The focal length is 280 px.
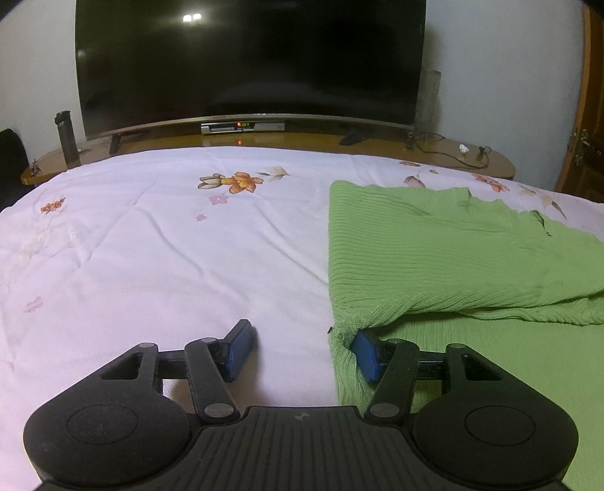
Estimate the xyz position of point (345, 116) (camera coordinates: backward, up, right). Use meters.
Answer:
(-0.782, 0.422, 0.125)

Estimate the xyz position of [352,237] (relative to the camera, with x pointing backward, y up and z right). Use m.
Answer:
(-0.206, 0.015, 0.035)

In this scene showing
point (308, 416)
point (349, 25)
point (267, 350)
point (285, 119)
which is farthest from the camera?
point (285, 119)

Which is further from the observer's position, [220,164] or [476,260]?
[220,164]

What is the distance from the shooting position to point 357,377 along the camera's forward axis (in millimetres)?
125

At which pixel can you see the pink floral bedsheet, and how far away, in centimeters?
(151, 246), 20.5 centimeters

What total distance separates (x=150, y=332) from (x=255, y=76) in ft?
2.632

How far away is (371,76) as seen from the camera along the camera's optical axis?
69.0 centimetres

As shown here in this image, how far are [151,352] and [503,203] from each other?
390mm

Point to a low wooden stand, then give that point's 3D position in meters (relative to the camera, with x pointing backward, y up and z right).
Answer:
[302,142], at (-0.761, 0.324, -0.003)

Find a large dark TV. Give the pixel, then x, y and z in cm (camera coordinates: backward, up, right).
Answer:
(249,57), at (-66.8, 57.9, -15.6)

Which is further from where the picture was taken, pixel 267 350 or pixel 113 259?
pixel 113 259

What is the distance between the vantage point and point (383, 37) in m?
0.607

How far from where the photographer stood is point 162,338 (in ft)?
0.475

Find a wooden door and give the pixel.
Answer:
(589,113)

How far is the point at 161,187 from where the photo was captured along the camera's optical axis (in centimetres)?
28.7

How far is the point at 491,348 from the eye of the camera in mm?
140

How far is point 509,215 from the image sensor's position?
28.0cm

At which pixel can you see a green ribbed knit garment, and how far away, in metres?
(446,249), 0.206 metres

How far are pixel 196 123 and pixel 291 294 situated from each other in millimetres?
848

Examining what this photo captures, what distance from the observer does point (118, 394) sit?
0.057 meters

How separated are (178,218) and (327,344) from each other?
0.565ft

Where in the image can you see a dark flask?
[67, 138]
